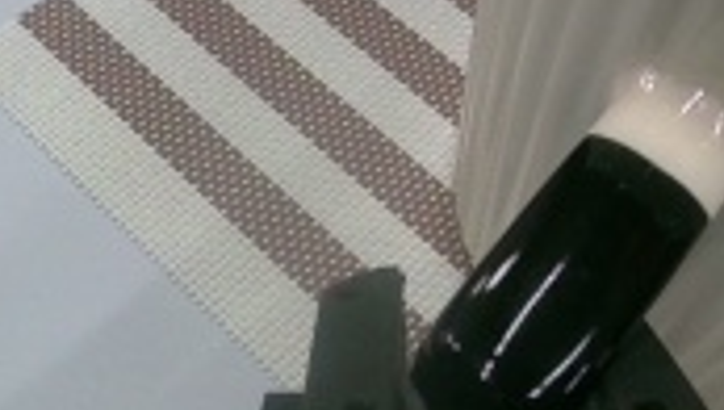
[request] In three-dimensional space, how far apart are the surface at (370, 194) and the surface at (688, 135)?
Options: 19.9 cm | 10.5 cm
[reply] 10.5 cm
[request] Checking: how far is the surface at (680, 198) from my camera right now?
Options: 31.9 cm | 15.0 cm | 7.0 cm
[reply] 7.0 cm
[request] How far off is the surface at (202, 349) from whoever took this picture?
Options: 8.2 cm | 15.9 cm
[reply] 15.9 cm
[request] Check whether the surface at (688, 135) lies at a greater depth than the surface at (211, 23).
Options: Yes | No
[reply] No
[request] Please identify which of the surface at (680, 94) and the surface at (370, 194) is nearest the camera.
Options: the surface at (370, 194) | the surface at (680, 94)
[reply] the surface at (680, 94)
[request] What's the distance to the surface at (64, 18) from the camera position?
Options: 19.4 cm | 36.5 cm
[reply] 19.4 cm
